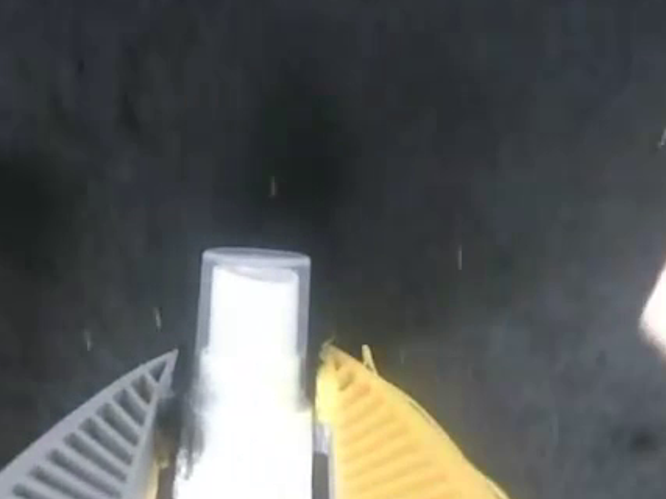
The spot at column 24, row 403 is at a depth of 0.150 m.
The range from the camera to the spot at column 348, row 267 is 0.141 m.
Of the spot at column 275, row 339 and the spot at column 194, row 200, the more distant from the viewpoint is the spot at column 194, row 200.
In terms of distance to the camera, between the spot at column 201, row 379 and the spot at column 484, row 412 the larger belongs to the spot at column 484, row 412.
